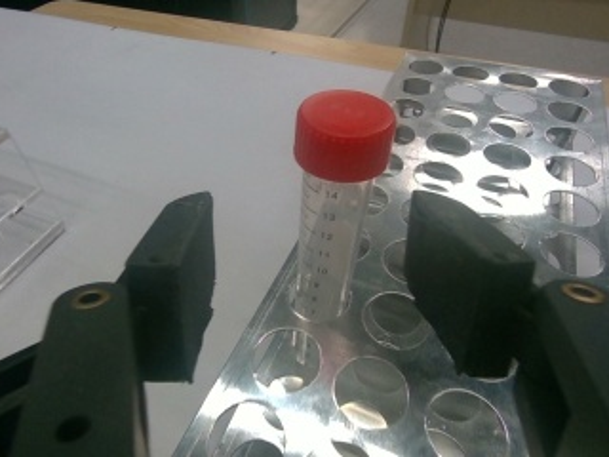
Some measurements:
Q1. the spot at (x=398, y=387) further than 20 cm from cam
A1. nope

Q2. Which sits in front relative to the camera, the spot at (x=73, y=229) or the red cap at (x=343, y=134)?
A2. the red cap at (x=343, y=134)

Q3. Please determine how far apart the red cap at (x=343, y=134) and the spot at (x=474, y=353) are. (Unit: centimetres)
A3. roughly 4.9 cm

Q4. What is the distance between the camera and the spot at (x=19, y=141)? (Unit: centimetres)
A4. roughly 30.6 cm

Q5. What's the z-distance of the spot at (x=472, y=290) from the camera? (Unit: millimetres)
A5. roughly 77 mm

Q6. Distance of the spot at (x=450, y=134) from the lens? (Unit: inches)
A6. roughly 7.5 in

